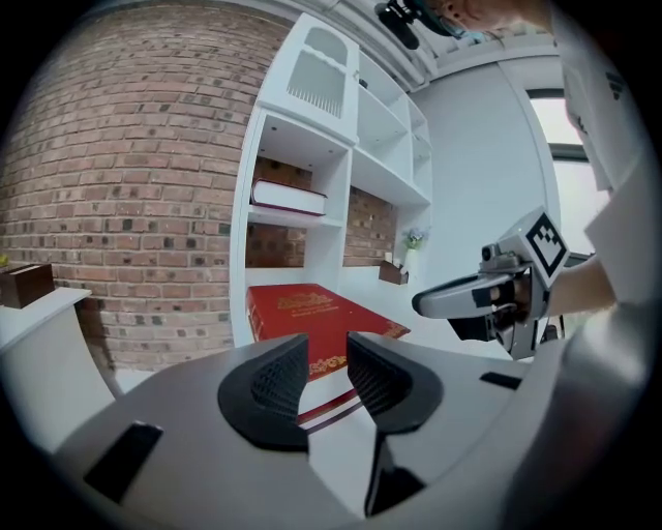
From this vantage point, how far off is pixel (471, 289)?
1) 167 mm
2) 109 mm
2) 109 mm
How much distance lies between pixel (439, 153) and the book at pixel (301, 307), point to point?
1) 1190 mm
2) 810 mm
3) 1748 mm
1) 1190 mm
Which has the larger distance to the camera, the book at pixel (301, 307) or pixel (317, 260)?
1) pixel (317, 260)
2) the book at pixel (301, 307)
1) pixel (317, 260)
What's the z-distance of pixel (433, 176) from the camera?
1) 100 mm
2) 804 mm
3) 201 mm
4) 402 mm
2) 804 mm
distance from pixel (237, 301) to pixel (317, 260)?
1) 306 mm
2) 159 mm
1) 306 mm
